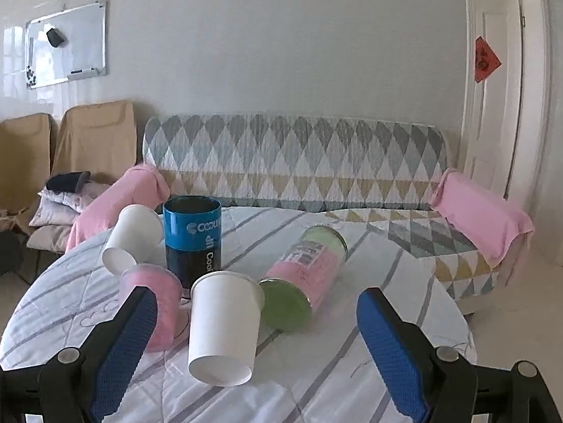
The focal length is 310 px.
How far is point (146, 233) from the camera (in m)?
0.396
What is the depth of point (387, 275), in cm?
38.0
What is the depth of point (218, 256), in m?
0.345
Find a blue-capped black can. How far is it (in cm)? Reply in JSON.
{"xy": [191, 218], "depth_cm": 31.0}
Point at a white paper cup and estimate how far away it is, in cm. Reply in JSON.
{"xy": [225, 315], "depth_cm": 24.7}
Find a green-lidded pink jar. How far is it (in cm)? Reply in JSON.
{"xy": [296, 285], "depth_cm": 27.9}
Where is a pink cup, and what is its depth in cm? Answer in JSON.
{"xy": [152, 276], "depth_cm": 28.8}
